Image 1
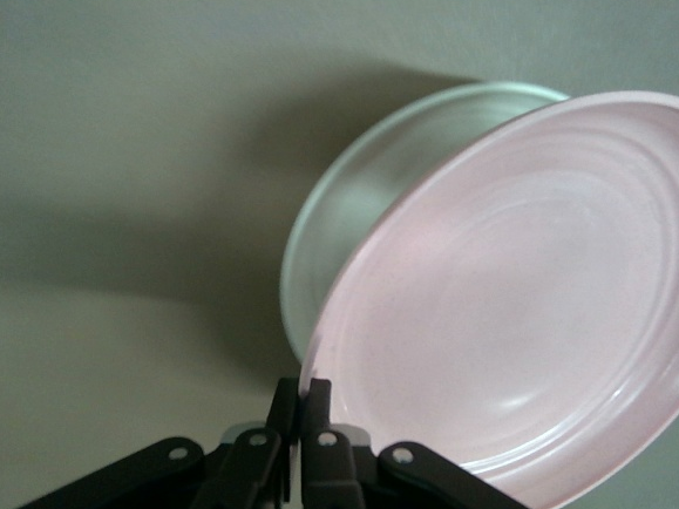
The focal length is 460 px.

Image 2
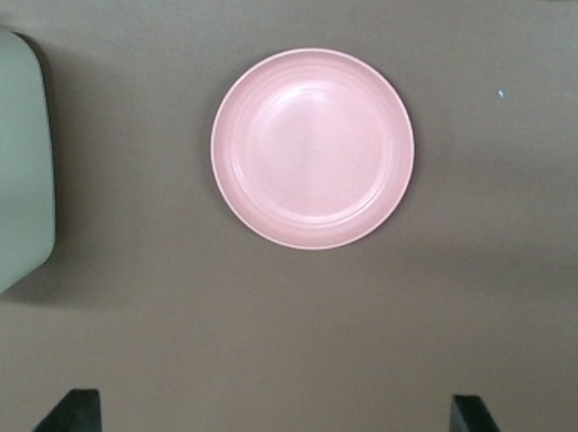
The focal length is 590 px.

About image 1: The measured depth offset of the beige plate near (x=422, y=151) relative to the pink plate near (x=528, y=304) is 33 mm.
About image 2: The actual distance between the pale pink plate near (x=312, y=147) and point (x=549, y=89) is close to 239 mm.
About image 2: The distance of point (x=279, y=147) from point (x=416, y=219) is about 160 mm.
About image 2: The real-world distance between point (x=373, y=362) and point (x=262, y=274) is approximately 158 mm.
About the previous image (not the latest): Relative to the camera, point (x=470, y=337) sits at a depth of 186 mm.
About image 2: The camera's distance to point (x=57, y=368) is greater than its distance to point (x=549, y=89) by 120 mm.
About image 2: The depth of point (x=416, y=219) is 609 mm.
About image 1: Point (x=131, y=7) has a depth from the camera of 177 mm.
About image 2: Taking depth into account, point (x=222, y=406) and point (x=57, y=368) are 192 mm apart.
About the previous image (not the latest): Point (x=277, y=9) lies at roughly 188 mm from the camera.
